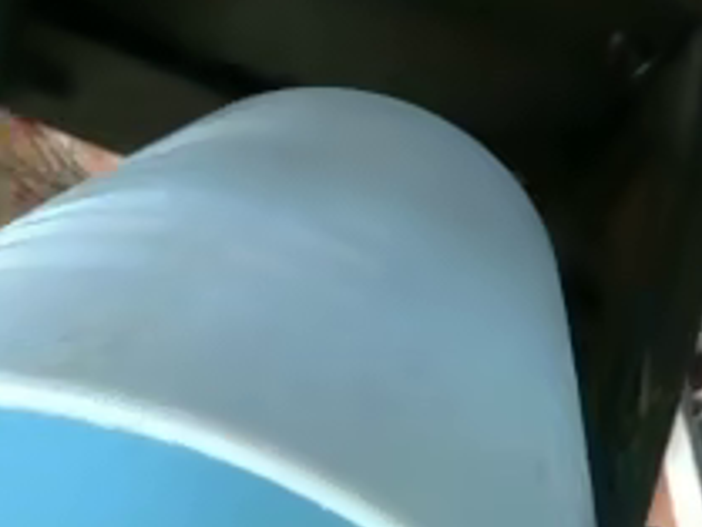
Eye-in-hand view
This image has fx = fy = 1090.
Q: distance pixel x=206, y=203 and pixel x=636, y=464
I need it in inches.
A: 2.2
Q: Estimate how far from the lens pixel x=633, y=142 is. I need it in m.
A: 0.160
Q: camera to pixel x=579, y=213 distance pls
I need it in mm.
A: 170
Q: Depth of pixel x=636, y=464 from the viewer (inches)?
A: 4.7
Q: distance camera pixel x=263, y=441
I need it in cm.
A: 6.6
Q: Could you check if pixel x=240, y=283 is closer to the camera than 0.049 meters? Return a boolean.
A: false
